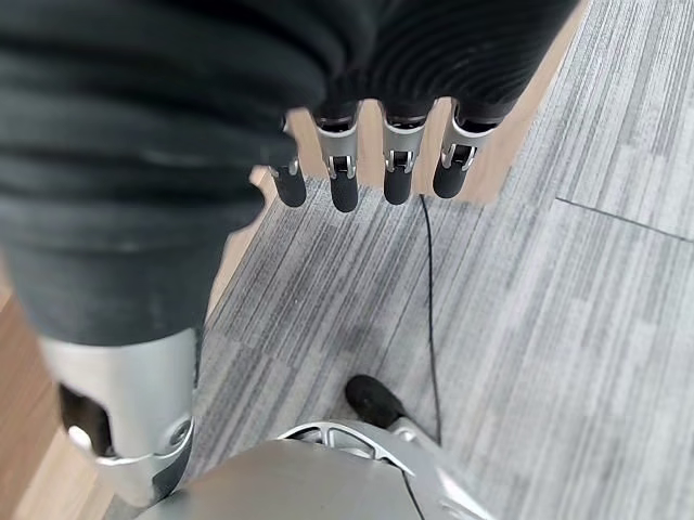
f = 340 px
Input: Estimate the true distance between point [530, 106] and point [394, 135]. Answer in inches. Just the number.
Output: 14.0
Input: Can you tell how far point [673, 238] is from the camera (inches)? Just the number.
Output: 23.0
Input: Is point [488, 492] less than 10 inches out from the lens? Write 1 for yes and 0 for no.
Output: 0
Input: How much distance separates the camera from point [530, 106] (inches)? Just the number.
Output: 15.3
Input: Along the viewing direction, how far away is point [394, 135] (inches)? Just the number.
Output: 5.1
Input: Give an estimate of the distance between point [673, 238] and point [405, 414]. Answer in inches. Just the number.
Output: 21.8
